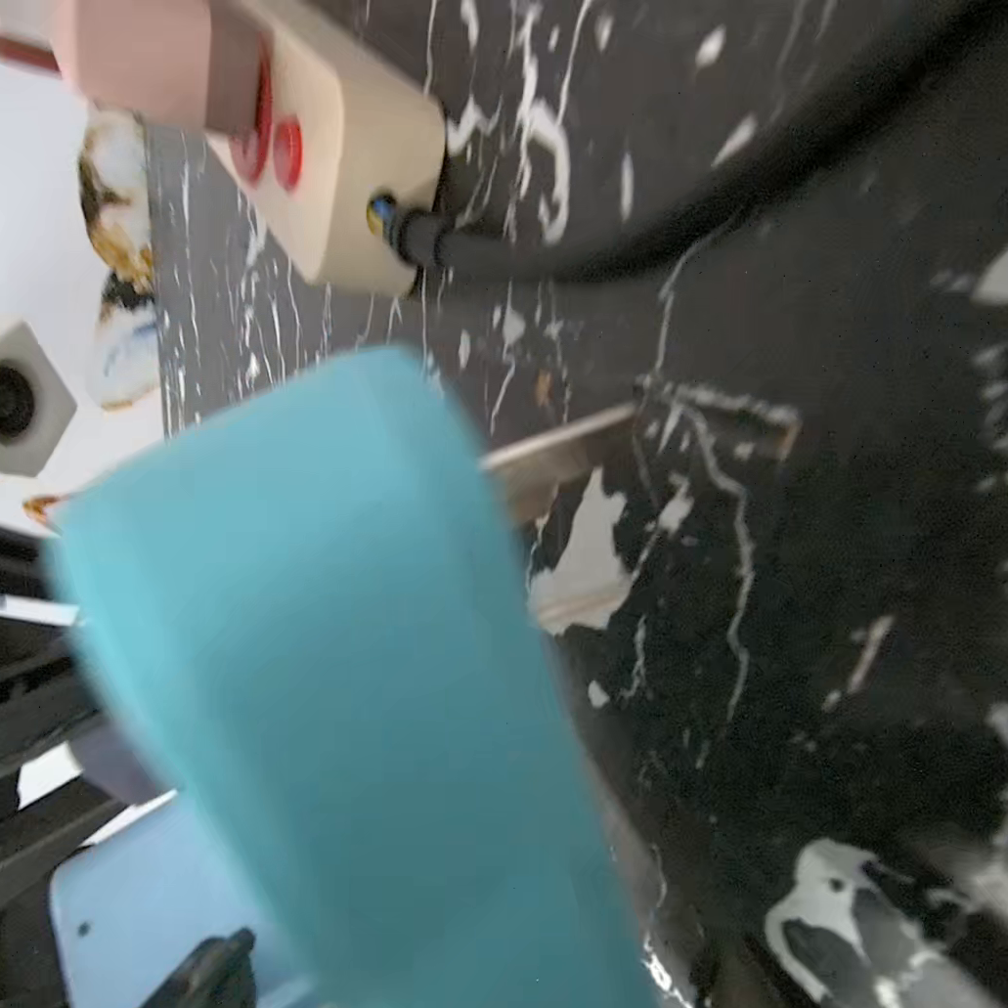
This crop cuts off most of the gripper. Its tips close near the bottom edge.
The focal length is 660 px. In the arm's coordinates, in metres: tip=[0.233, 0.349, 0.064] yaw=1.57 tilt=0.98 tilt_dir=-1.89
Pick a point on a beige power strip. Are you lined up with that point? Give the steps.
Beige power strip: pixel (347, 140)
Spot straight below the gripper: (721, 844)
Gap right in the image ≈ -0.090 m
Gap up in the image ≈ 0.136 m
Image right, in the arm's axes = (cos(yaw), sin(yaw)) = (cos(1.57), sin(1.57)) = (0.001, 1.000)
Image up, in the arm's axes = (-sin(yaw), cos(yaw)) = (-1.000, 0.001)
Move = gap right × image right + gap up × image up = -0.090 × (0.001, 1.000) + 0.136 × (-1.000, 0.001) = (-0.136, -0.090) m
Goal = tip + move = (0.233, 0.349) + (-0.136, -0.090) = (0.097, 0.259) m
Distance to move = √((-0.136)² + (-0.090)²) = 0.163 m
Lined up (within 0.02 m)? 0.163 ≥ 0.02, so no
